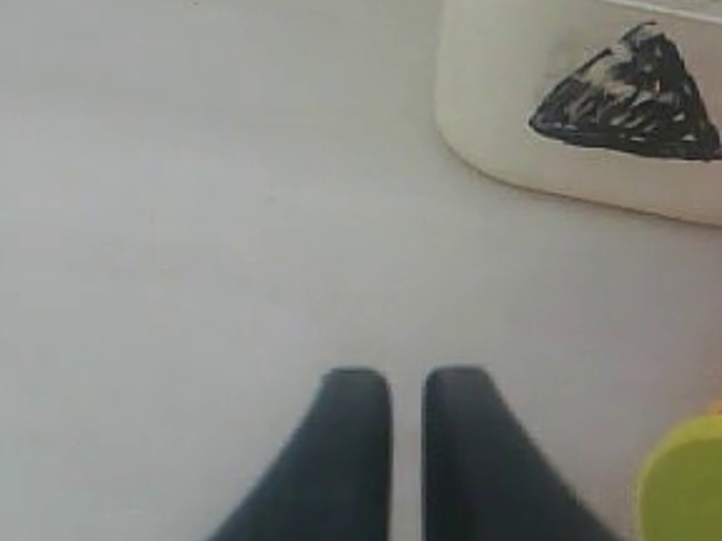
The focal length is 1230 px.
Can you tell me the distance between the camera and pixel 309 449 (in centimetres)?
10.0

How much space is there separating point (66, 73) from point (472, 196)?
0.176 meters

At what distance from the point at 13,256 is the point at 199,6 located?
0.661ft

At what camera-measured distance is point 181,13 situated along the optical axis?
1.863 ft

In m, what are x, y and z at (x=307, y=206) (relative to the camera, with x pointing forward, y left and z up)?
(0.460, 0.020, 0.024)

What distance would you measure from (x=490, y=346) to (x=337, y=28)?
22.2 cm

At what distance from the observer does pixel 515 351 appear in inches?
16.19

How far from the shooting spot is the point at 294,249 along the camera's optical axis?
1.441ft

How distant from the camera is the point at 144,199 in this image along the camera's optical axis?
45.0cm

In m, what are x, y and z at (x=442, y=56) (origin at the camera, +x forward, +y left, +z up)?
(0.481, -0.032, 0.085)

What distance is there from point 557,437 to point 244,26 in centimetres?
27.0

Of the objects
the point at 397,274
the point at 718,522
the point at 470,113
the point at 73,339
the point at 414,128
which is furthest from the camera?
the point at 414,128

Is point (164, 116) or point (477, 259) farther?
point (164, 116)

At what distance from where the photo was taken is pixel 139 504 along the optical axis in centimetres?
34.3

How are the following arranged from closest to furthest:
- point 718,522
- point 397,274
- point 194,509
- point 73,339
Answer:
point 718,522 → point 194,509 → point 73,339 → point 397,274

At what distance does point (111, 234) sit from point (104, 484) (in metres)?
0.112

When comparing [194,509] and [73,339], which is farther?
[73,339]

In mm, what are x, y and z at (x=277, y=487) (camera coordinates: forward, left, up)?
(93, 6, -16)

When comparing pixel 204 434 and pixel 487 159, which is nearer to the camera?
pixel 204 434

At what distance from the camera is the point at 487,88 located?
18.09 inches

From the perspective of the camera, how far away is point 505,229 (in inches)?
18.32

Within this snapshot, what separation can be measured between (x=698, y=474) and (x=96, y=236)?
222 mm

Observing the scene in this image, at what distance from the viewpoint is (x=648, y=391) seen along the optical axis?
404 mm
